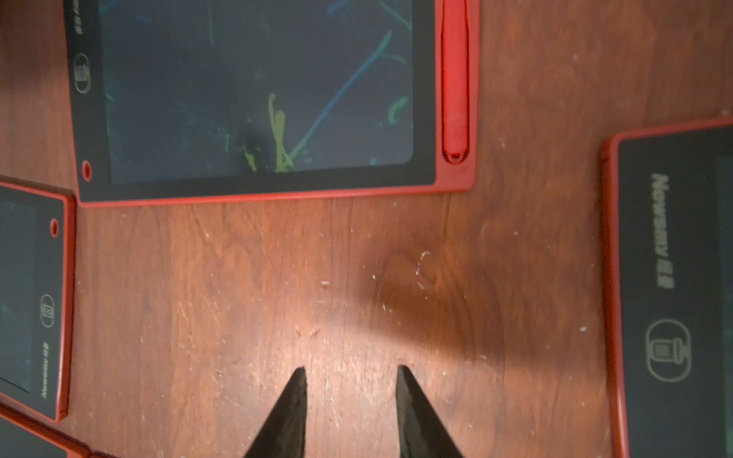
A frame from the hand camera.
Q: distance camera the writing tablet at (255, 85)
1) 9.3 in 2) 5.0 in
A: 2) 5.0 in
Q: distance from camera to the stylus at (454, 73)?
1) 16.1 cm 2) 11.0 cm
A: 2) 11.0 cm
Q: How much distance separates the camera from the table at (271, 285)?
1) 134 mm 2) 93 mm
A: 1) 134 mm
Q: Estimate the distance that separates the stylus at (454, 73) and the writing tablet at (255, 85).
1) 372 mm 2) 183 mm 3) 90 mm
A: 3) 90 mm
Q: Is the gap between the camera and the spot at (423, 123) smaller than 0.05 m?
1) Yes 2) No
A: 2) No
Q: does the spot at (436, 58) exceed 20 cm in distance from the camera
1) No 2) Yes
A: 1) No
